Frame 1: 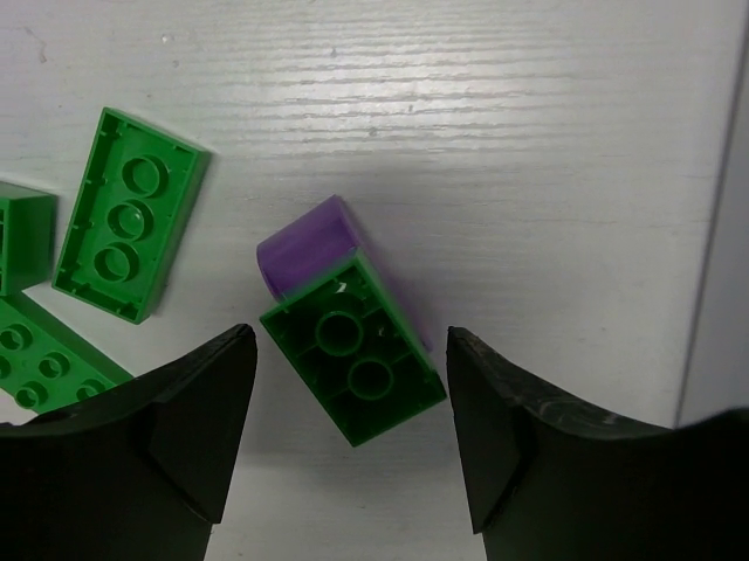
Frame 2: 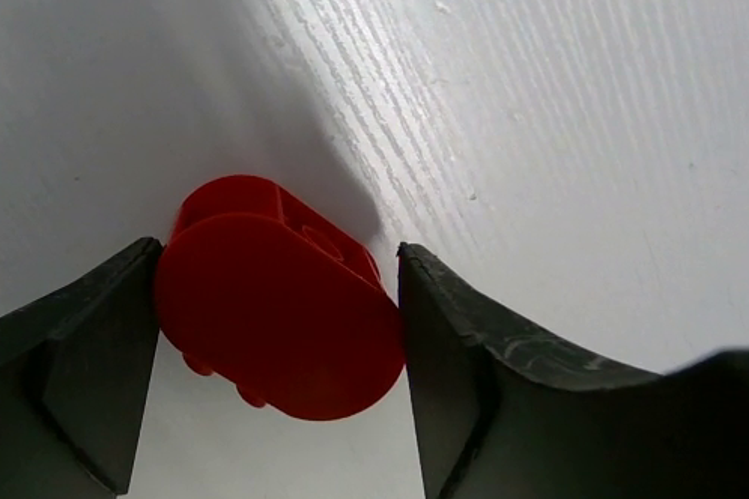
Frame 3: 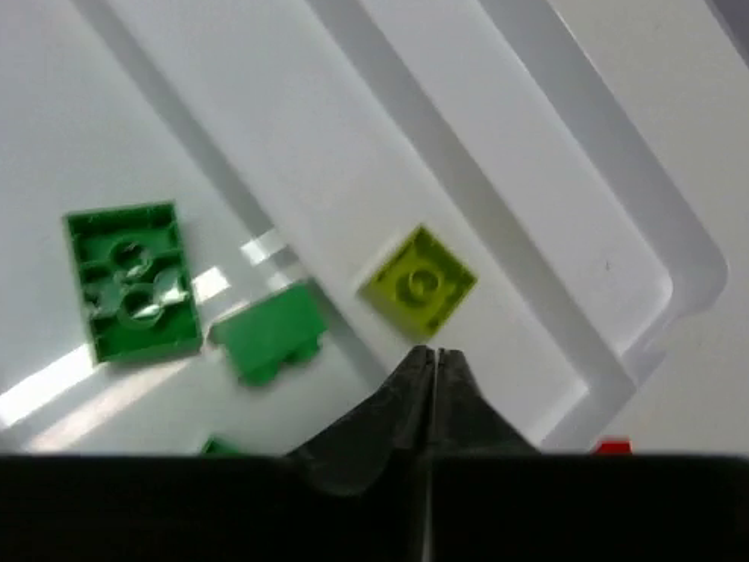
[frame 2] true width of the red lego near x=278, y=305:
6.1 cm
